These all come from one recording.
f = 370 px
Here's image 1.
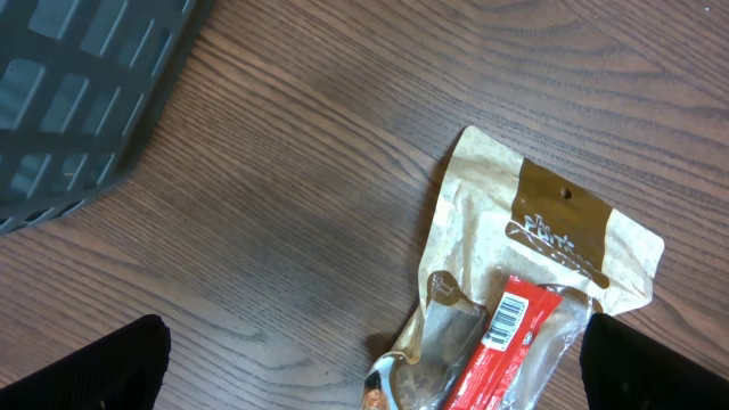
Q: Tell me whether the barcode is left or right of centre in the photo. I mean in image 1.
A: right
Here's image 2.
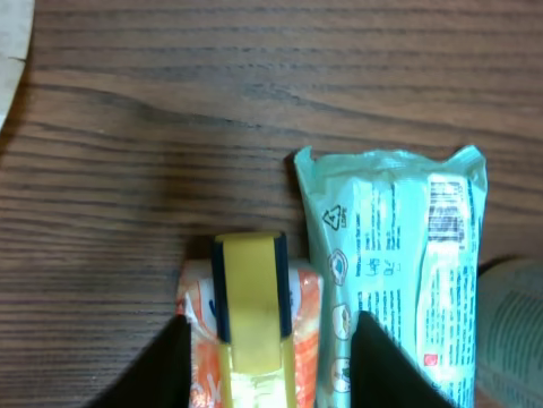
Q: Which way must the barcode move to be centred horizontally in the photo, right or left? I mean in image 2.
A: left
